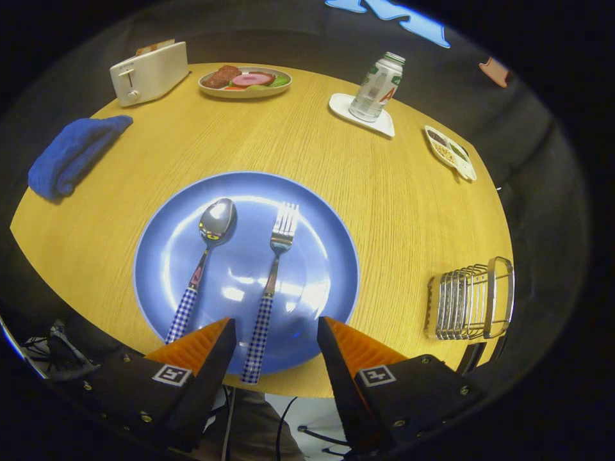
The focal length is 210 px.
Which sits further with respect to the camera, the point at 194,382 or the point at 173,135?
the point at 173,135

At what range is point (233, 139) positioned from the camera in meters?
0.26

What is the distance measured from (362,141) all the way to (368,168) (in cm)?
7.7

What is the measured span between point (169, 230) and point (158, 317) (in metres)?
0.10

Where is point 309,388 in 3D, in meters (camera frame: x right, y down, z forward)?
(0.009, 0.181, 0.153)

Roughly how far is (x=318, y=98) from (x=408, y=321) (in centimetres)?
49.0

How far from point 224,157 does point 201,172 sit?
0.129ft

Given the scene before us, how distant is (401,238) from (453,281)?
0.10m

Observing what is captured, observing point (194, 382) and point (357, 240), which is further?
point (357, 240)

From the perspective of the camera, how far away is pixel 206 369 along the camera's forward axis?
0.236 ft

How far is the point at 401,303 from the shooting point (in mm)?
215

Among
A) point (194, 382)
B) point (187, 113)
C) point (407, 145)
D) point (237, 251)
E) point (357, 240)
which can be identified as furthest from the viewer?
point (407, 145)

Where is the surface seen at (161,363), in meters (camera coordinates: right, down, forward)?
(-0.066, 0.072, 0.060)

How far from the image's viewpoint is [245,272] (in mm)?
182

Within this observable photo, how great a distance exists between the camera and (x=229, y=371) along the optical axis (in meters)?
0.12

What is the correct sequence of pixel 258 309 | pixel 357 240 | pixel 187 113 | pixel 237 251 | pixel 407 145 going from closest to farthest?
1. pixel 258 309
2. pixel 237 251
3. pixel 357 240
4. pixel 187 113
5. pixel 407 145

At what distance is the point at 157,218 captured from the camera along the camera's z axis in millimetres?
156

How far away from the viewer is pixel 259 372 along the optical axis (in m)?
0.12

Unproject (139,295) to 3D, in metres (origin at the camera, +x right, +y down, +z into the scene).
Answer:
(-0.139, 0.062, 0.127)

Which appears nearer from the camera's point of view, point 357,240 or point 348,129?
point 357,240

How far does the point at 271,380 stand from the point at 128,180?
326 mm

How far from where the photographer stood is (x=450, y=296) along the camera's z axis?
0.20 meters

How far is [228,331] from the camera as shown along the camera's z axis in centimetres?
12.3
